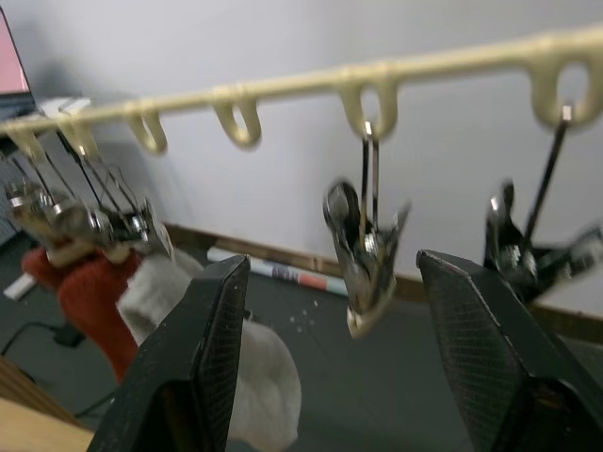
> At what distance from the camera does the surface at (254,117) appear?
The depth is 16.4 centimetres.
> Roughly how far is the surface at (231,345) from the surface at (524,67) in the actual scene?
About 11.2 centimetres.
> How far is the surface at (524,67) from where the picture was taken?
Close to 10.7 centimetres.
> Which sits closer to the camera, the surface at (231,345) or the surface at (292,271), in this frame?
The surface at (231,345) is nearer the lens.
> I'm wondering how far the surface at (292,271) is from the surface at (422,74).
Roughly 107.1 centimetres.
> how much further is the surface at (318,279) than the surface at (422,74) from the cam
The gap is 100.3 centimetres.
